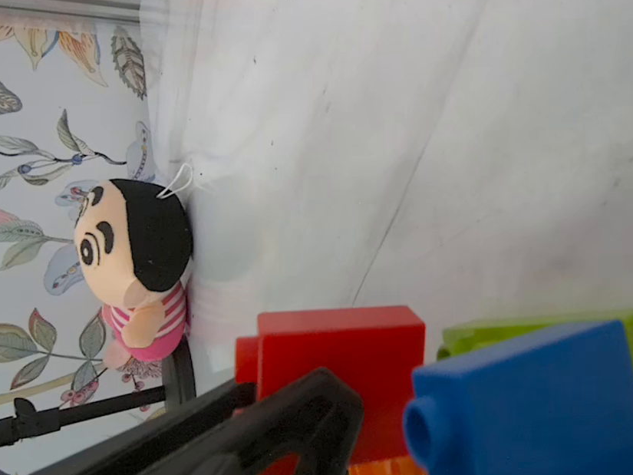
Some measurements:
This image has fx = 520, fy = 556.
**Question:** At what distance from the camera does point (561,163) appear?
**Answer:** Close to 10.6 centimeters.

**Question:** Point (496,123) — depth?
**Answer:** 12.5 centimeters.

**Question:** How far into the scene is point (456,16), counting from the camera?
**Answer:** About 13.7 centimeters.

